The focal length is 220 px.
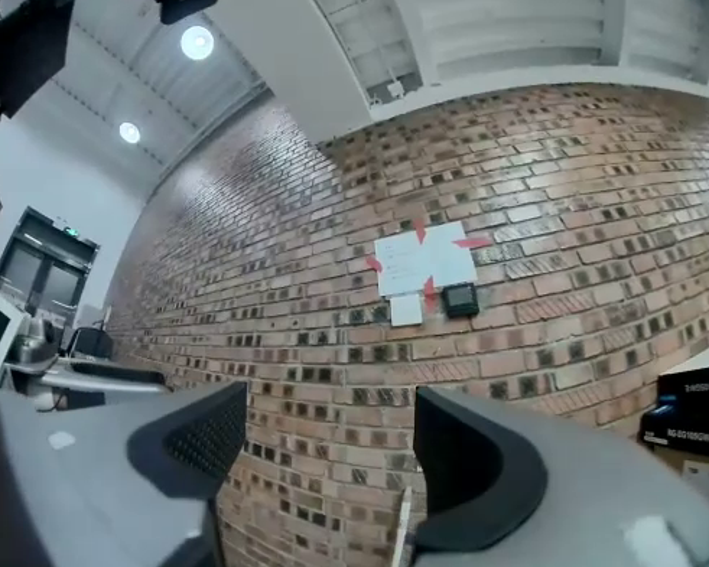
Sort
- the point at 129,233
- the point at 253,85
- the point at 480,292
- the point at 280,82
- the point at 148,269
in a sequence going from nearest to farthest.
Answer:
the point at 480,292 → the point at 280,82 → the point at 148,269 → the point at 253,85 → the point at 129,233

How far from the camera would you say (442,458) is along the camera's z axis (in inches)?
2.44

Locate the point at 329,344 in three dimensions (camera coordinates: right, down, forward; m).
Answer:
(-0.078, 0.200, 0.699)

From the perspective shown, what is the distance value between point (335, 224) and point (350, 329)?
17.49 inches

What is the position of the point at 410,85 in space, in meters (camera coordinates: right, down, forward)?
(0.392, -1.240, 1.092)

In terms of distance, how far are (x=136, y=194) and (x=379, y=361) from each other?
270.53 inches

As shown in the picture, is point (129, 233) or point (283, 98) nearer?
point (283, 98)

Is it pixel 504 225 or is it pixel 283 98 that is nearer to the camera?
pixel 504 225

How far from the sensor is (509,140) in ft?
2.312

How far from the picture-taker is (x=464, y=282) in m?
0.608

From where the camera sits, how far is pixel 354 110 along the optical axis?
3.368 feet

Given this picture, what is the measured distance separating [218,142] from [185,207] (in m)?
1.406

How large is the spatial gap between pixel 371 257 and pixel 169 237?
235.6 centimetres

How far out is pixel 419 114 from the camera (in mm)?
953

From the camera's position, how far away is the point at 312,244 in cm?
89.3

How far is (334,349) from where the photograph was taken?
2.247 ft

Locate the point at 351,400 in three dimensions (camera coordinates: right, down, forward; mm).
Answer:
(-3, 346, 603)

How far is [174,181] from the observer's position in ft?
10.128

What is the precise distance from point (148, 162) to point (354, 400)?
285.31 inches

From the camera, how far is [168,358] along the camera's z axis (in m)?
1.062

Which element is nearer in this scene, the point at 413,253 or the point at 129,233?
the point at 413,253

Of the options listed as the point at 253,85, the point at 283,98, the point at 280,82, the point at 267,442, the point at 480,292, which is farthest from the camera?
the point at 253,85

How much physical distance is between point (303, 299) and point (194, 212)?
182.1 centimetres
